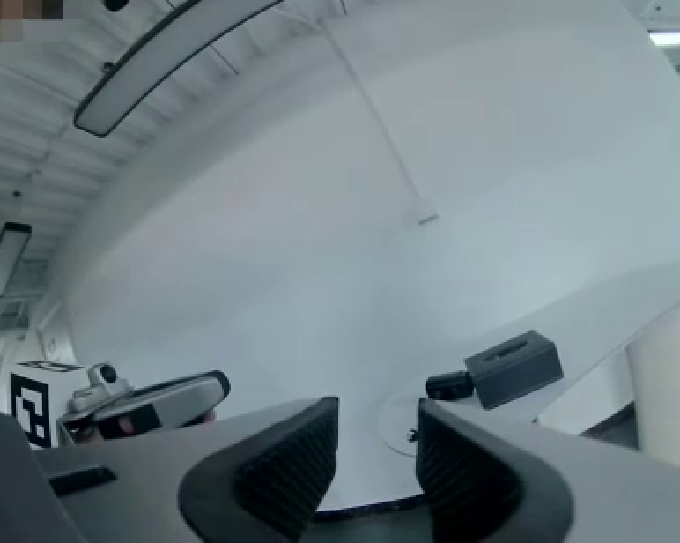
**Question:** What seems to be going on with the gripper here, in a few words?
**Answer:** Moving near a white table, jaws open

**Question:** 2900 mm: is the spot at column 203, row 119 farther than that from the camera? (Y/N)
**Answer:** N.

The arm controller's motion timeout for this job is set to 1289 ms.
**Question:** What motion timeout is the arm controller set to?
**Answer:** The motion timeout is set to 1289 ms.

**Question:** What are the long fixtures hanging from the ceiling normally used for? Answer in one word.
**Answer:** Lighting

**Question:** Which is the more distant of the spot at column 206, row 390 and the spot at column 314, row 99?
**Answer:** The spot at column 314, row 99.

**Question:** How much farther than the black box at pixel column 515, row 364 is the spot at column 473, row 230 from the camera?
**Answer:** Roughly 504 mm.

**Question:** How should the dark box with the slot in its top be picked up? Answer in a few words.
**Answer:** Grip its sides gently, keeping it upright

